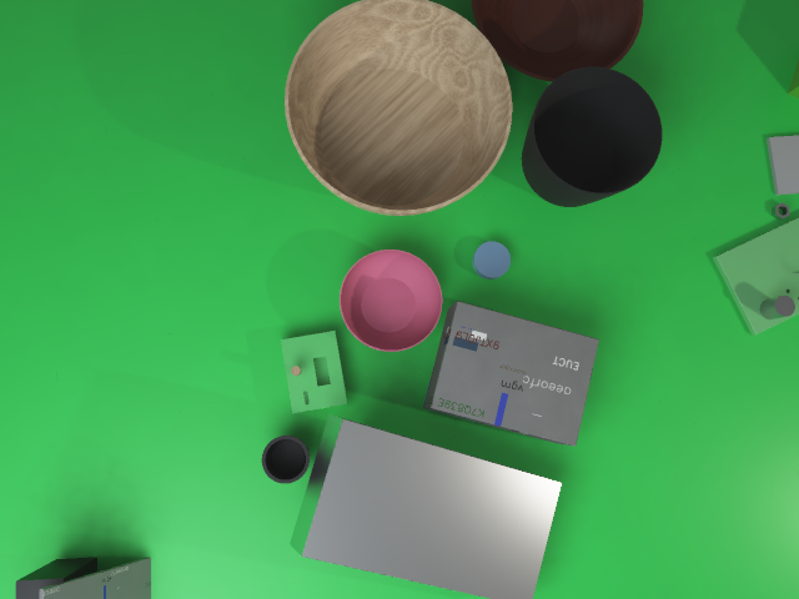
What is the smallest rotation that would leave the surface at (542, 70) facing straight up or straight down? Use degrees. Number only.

44

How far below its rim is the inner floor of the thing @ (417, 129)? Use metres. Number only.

0.09

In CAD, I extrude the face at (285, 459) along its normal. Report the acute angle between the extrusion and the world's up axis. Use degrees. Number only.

0

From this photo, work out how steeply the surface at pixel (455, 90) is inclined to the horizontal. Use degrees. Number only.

67

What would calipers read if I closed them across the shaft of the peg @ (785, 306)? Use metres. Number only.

0.02

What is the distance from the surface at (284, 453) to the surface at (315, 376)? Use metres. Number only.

0.08

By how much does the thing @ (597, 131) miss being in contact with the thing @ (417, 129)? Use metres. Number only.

0.02

